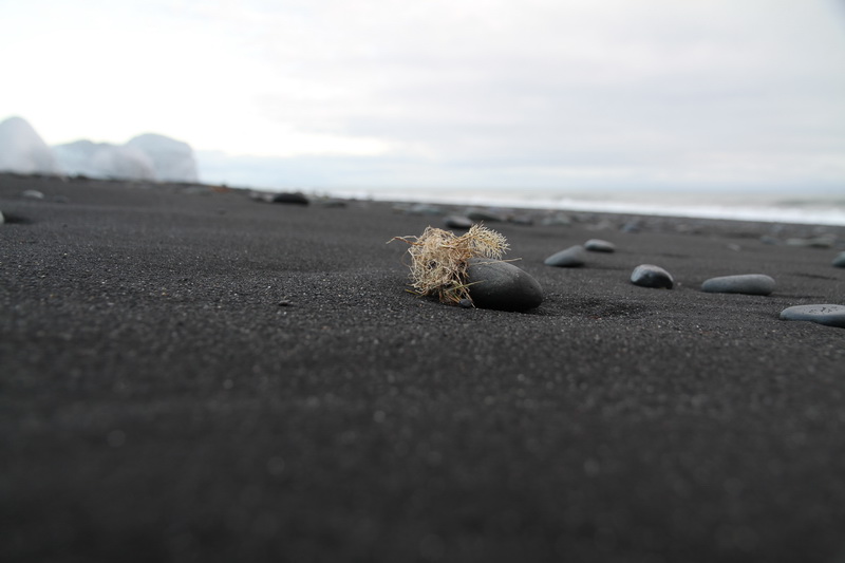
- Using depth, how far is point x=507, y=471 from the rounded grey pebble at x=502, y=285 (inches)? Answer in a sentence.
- A straight line from point x=507, y=471 to the rounded grey pebble at x=502, y=285 would be 7.5 inches long.
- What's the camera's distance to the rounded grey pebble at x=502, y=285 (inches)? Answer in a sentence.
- The range from the camera to the rounded grey pebble at x=502, y=285 is 15.2 inches.
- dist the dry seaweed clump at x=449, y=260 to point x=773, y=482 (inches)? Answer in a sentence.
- Point x=773, y=482 lies at a distance from the dry seaweed clump at x=449, y=260 of about 9.1 inches.
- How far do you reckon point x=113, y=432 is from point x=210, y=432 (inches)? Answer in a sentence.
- The straight-line distance between point x=113, y=432 and point x=210, y=432 is 1.3 inches.
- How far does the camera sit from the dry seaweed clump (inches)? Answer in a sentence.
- Measured from the camera, the dry seaweed clump is 15.6 inches away.
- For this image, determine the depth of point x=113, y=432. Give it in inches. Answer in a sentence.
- The estimated depth of point x=113, y=432 from the camera is 8.2 inches.
